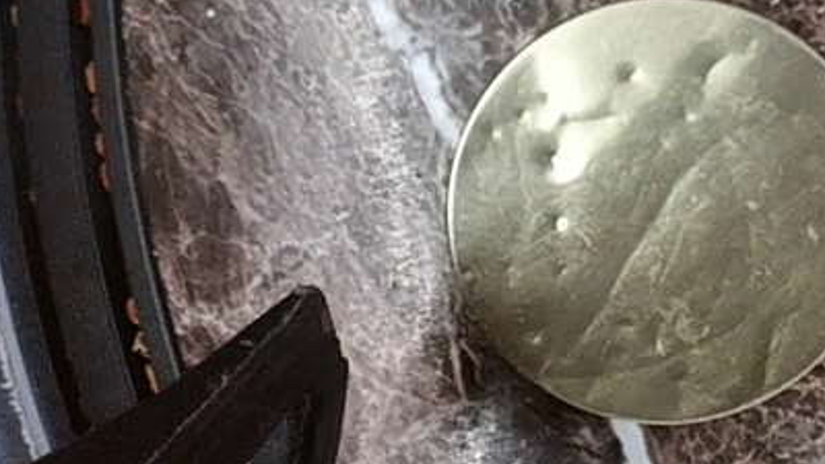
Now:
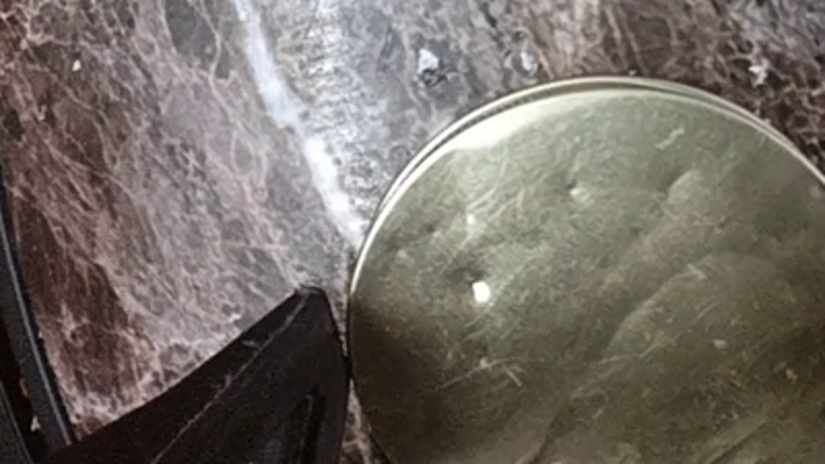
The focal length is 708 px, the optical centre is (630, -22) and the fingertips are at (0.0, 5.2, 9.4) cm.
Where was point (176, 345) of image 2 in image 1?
[287, 247]
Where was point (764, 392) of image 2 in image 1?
[791, 249]
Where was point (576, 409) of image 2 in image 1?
[636, 266]
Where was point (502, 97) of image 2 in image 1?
[574, 17]
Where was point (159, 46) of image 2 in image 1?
out of view
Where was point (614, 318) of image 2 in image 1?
[666, 183]
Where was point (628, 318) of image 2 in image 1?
[677, 183]
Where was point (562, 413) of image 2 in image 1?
[624, 271]
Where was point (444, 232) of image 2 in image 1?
[530, 114]
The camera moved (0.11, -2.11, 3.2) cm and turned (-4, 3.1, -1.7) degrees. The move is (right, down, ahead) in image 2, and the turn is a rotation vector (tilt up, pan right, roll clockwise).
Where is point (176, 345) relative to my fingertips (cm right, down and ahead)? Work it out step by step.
Same point in image 1: (287, 247)
Lens distortion: too large to triangulate
Estimated depth: about 9.9 cm
Right of the camera: about -8.3 cm
Down from the camera: about 6.7 cm
Offset = (right, down, depth) - fingertips = (-8.3, 6.7, 9.9) - (0.0, 5.2, 9.4) = (-8.3, 1.5, 0.5) cm
Between the fingers? no
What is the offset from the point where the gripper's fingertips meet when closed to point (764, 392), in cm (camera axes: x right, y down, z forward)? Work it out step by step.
Same point in image 1: (791, 249)
Lens distortion: too large to triangulate
Estimated depth: about 9.2 cm
Right of the camera: about 2.0 cm
Down from the camera: about 6.2 cm
Offset = (right, down, depth) - fingertips = (2.0, 6.2, 9.2) - (0.0, 5.2, 9.4) = (2.0, 1.0, -0.2) cm
Between the fingers? yes
